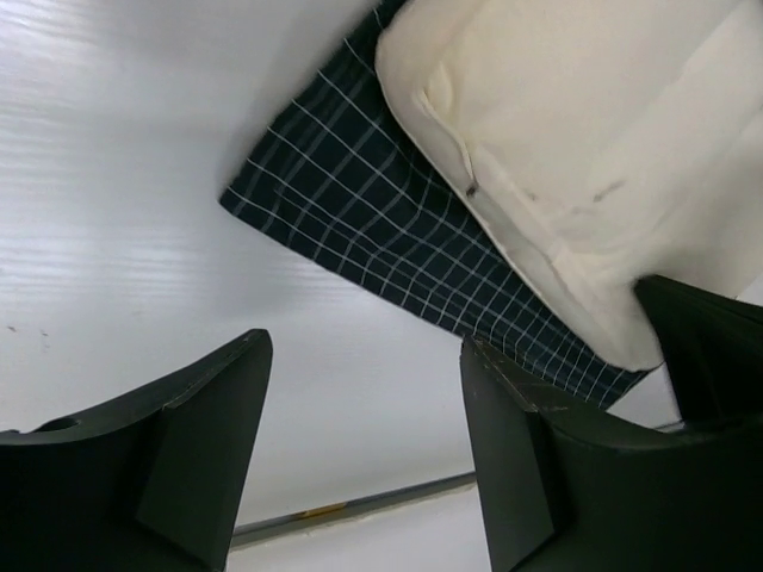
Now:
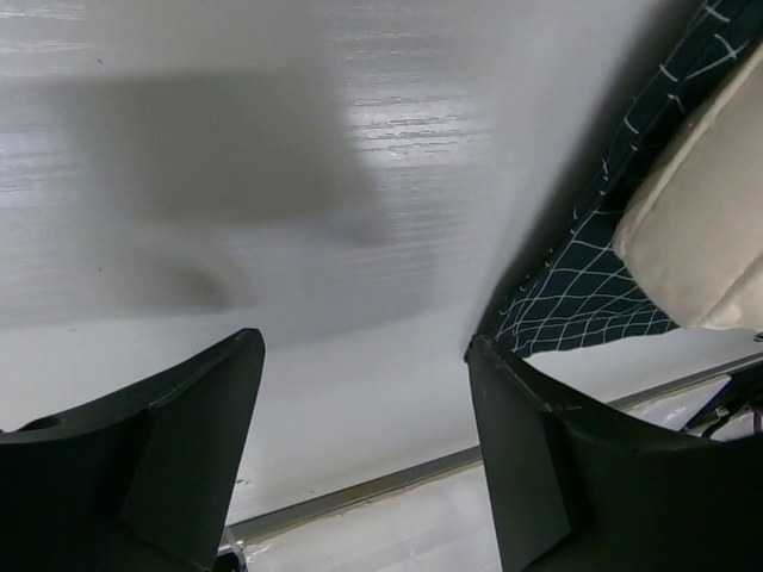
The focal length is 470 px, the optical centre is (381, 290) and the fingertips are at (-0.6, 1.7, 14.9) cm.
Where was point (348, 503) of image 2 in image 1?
[311, 525]
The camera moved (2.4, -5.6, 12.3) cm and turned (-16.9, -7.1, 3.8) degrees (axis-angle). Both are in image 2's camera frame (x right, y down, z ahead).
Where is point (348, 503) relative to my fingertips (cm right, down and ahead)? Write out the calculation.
Same point in image 1: (311, 525)
Lens distortion: small
Corrected for the turn = (311, 525) rotated by (16.9, 7.1, -3.8) degrees = (384, 371)
Shift in y = 371 - 503 = -132 px
Pixels from centre = 371 - 290 = 81 px
Depth = (focal length · move down - pixels from centre · move ahead) / shift = (470 · (-5.6) - 81 · 12.3) / (-132) = (-2632 - 996.3) / (-132) = -3628.3 / (-132) = 27.5 cm
Right of the camera = (x - centre x) · depth / focal length = (348 - 381) · 27.5 / 470 = -1.9 cm
Down from the camera = (y - centre y) · depth / focal length = (503 - 290) · 27.5 / 470 = 12.5 cm
Offset = (right, down, depth) - fingertips = (-1.9, 12.5, 27.5) - (-0.6, 1.7, 14.9) = (-1.3, 10.8, 12.6) cm
Is that point where the fingertips would close? no
